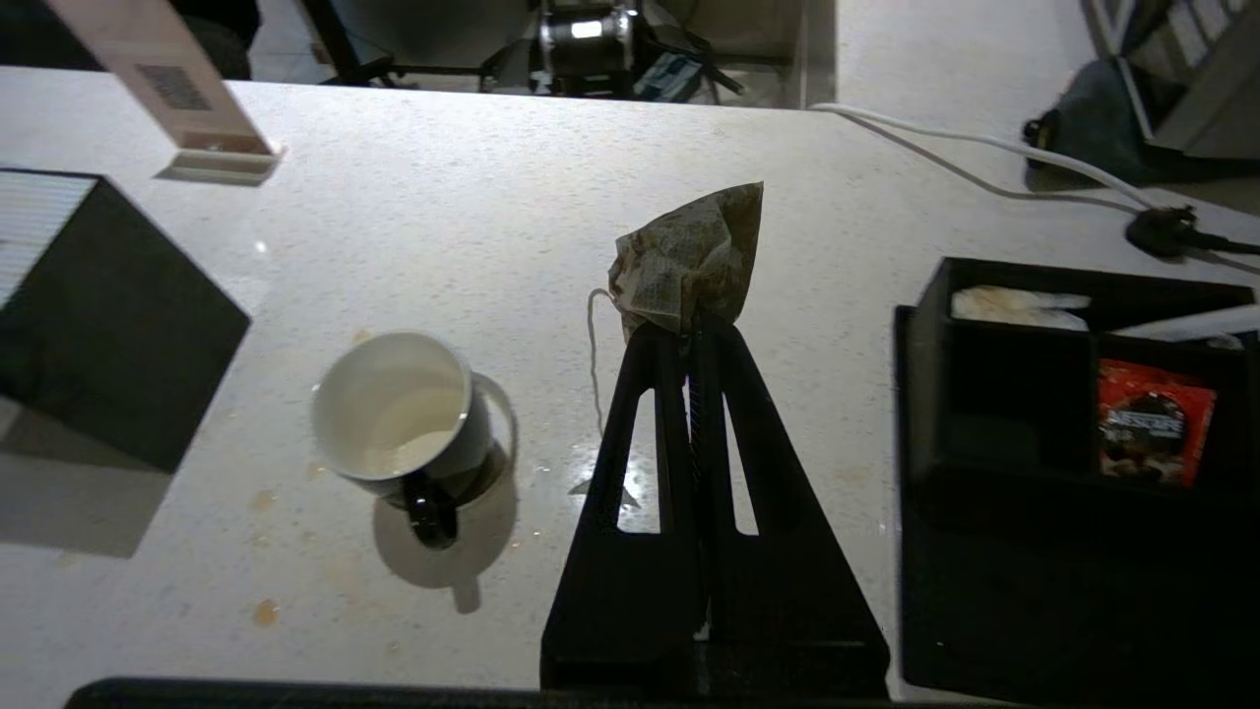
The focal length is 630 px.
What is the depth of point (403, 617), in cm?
37.6
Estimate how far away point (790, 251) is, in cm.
48.2
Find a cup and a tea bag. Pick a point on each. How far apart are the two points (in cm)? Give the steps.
Cup: at (400, 417), depth ≈ 40.0 cm
Tea bag: at (684, 257), depth ≈ 11.8 cm
Gap across the image ≈ 16.6 cm
Depth gap = 40.0 − 11.8 = 28.2 cm
Straight-line distance = √(gap across the image² + depth gap²) = √(16.6² + 28.2²) = 32.7 cm
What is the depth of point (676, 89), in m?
1.38
